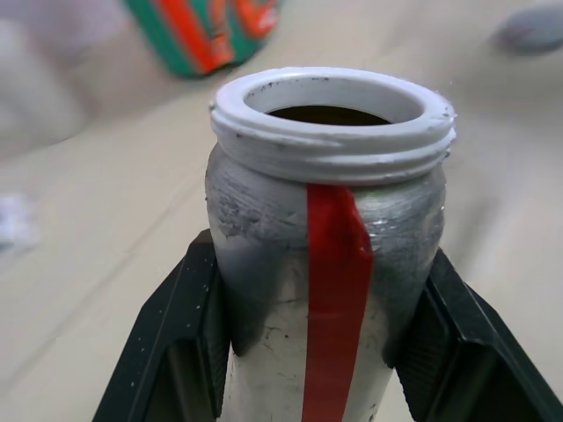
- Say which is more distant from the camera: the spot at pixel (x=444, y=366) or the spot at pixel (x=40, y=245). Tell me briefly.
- It would be the spot at pixel (x=40, y=245).
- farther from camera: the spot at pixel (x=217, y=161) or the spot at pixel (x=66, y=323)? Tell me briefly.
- The spot at pixel (x=66, y=323) is the farther one.
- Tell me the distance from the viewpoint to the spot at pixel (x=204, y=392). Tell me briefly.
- It's about 6.4 cm away.
